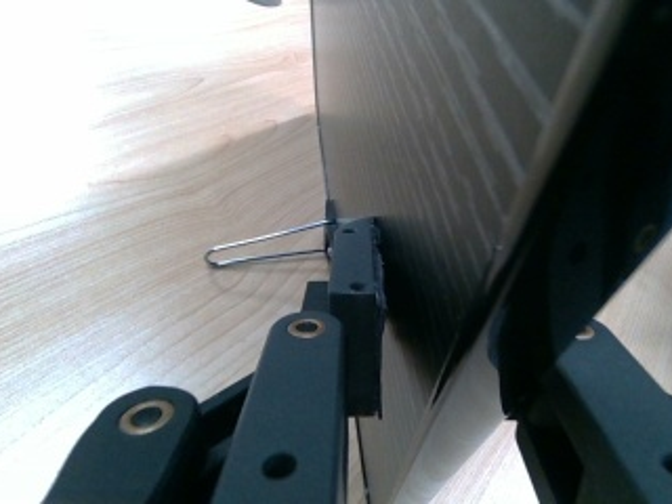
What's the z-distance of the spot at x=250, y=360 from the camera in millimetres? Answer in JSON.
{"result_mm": 226}

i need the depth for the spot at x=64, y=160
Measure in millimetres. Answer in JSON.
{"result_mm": 267}

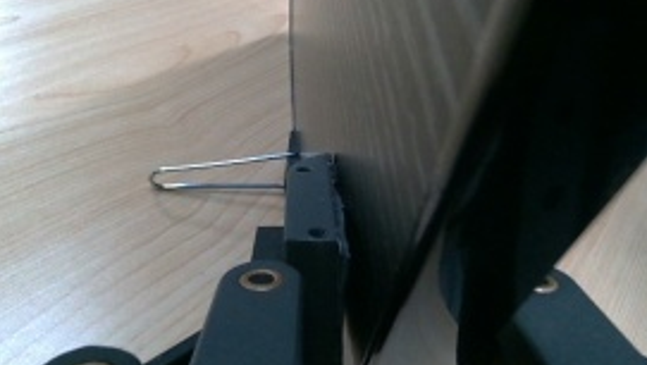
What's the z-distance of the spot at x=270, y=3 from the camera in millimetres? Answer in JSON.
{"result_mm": 387}

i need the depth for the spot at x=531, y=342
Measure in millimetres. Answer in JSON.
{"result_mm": 65}

